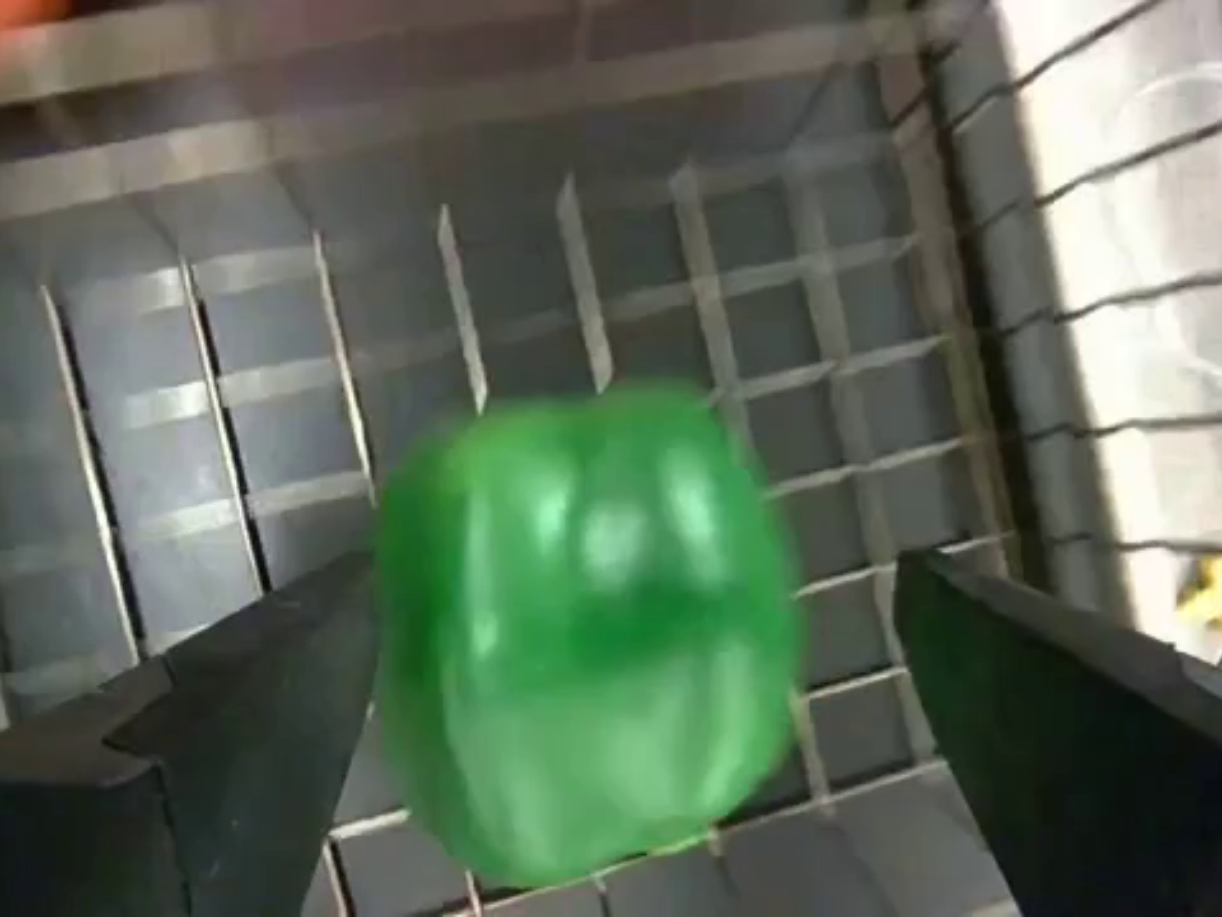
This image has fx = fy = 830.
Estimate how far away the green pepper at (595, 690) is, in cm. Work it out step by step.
Actual size ≈ 7.1 cm
Edges: (537, 404), (629, 853)
Size in pixels = √((629 - 537)² + (853 - 404)²) = 458 px
Depth = focal length × actual size / size in pixels = 830 × 7.1 / 458 = 12.9 cm
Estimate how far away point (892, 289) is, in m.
0.204
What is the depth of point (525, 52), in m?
0.194
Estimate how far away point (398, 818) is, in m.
0.187
